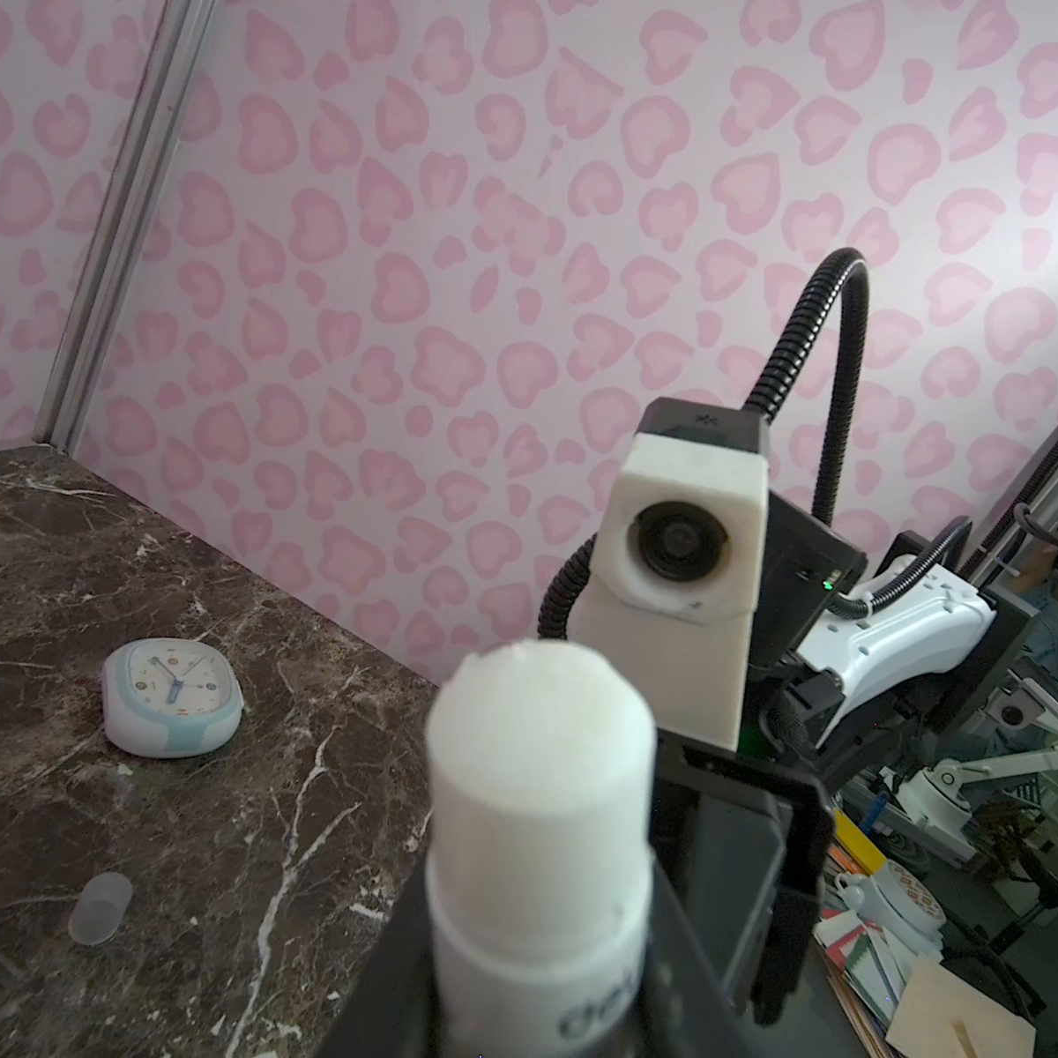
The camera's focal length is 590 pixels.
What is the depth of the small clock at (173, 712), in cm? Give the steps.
True size ≈ 9.6 cm
Edge pixels: (173, 639), (173, 757)
Apparent size = 757 − 639 = 118 px
Depth = focal length × true size / apparent size = 590 × 9.6 / 118 = 48.0 cm
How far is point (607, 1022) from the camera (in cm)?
6.2
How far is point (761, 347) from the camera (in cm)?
66.5
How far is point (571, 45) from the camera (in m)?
0.604
